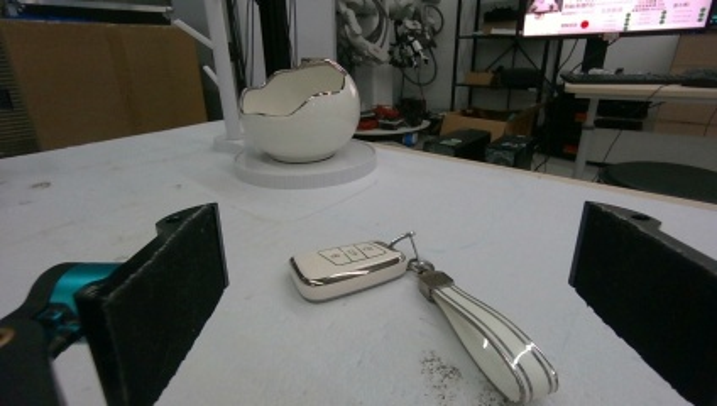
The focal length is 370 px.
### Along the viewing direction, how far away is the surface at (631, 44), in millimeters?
2340 mm.

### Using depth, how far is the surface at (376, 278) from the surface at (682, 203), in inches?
11.5 in.

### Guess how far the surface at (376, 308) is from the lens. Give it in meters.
0.202 m.

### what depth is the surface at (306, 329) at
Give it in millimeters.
188 mm.

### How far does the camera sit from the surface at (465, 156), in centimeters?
169.0 cm.

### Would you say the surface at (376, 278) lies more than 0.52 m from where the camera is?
No.

